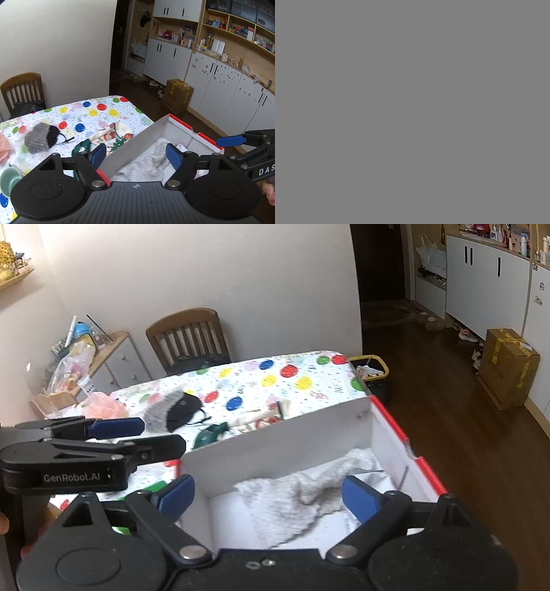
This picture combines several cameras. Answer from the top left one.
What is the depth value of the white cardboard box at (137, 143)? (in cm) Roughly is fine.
About 32 centimetres.
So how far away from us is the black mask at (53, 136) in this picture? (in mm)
About 357 millimetres.
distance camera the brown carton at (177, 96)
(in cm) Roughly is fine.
About 175 centimetres.
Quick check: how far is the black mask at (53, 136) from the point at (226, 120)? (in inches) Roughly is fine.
About 74 inches.
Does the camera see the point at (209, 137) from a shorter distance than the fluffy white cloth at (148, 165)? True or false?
False.
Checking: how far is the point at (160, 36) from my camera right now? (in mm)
About 2163 millimetres.
